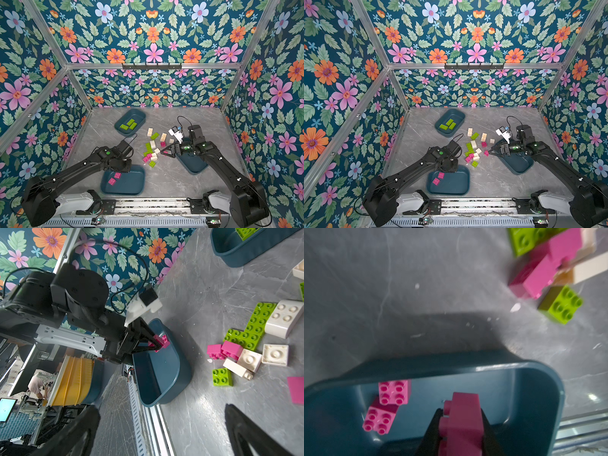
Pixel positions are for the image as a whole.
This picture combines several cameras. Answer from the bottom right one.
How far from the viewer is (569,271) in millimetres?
123

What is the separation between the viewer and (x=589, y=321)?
17.1cm

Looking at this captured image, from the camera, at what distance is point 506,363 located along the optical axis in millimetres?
102

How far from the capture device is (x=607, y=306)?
16.7 centimetres

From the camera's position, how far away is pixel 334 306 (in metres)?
0.141

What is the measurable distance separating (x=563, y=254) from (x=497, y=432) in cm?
22.9

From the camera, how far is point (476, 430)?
0.067 meters

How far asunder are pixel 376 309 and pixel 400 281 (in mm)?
39

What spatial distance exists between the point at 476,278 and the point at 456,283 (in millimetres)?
24

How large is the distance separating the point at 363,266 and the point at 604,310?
30.3 centimetres

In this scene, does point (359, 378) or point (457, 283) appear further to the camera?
point (457, 283)

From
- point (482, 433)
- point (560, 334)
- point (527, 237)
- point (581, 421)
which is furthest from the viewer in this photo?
point (581, 421)

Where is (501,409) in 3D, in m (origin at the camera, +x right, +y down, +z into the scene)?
(0.071, 0.098, 0.196)

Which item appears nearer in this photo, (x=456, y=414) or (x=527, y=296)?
(x=456, y=414)

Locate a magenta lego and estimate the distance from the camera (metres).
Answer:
(463,417), 0.073 metres

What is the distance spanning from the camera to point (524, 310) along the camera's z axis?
15.8 centimetres

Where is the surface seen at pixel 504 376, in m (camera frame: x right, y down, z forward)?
(0.070, 0.047, 0.181)

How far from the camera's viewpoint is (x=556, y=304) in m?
0.139
